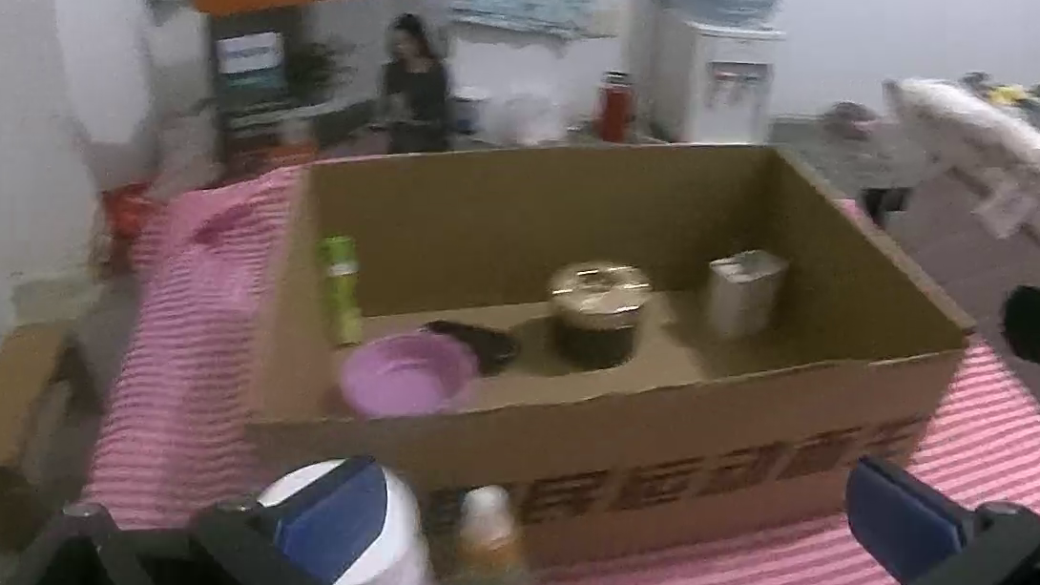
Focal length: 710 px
If the robot turns its camera a little to the left, does the green tube move toward the middle of the view?
Yes.
Bucketing x into two bins where bin 0 is the right half, which does the green tube fall in, column 0 or column 1?
Column 1.
If I pad the canvas so the silver flask seen at (742, 292) ends up centred, which side needs the extra padding, right or left?
Right.
